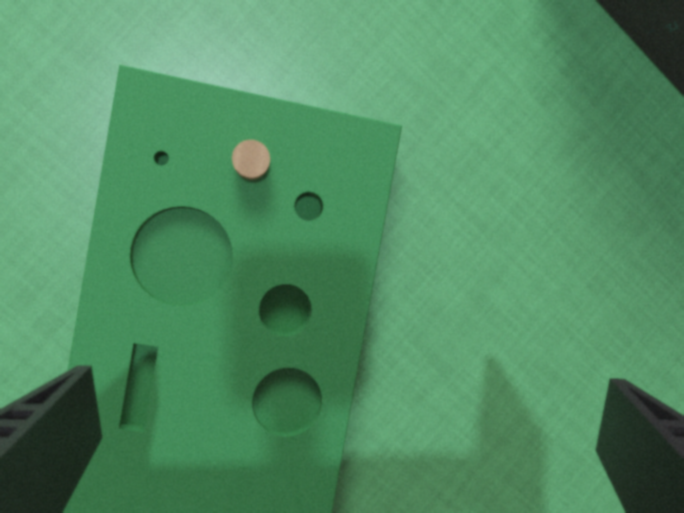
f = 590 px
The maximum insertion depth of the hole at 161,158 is 0.2 inches.
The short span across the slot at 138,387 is 0.3 inches.
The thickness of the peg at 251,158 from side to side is 0.4 inches.
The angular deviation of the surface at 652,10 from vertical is 0 deg.
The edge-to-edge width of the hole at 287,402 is 0.8 inches.
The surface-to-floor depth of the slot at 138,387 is 0.2 inches.
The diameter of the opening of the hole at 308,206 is 0.4 inches.
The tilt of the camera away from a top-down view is 9 deg.
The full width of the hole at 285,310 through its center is 0.6 inches.
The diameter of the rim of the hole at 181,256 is 1.2 inches.
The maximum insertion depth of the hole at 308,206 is 0.3 inches.
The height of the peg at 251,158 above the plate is 0.3 inches.
